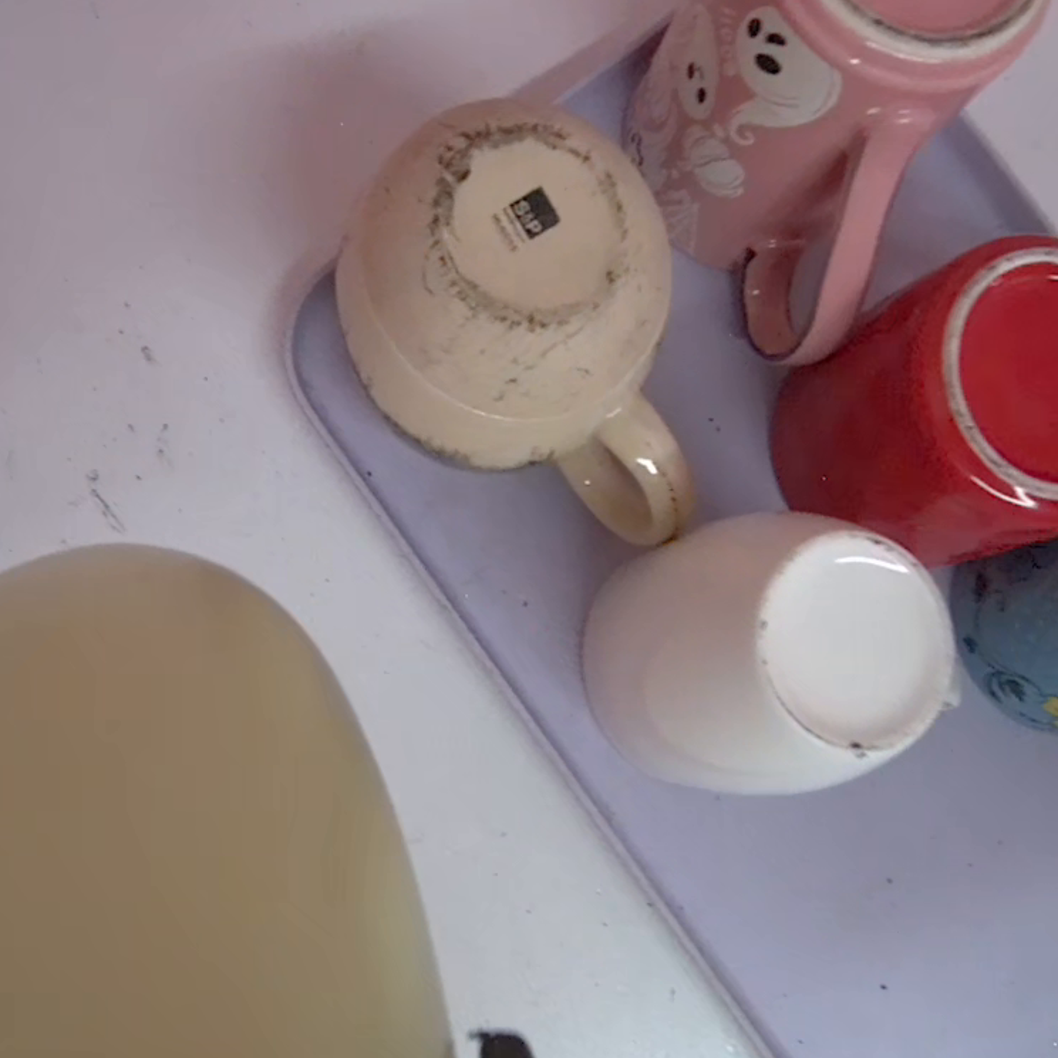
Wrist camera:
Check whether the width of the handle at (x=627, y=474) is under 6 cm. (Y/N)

Y

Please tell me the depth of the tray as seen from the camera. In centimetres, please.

~33.6 cm

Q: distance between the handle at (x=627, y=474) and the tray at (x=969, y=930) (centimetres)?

~19.9 cm

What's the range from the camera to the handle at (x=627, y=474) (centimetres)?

~29.8 cm

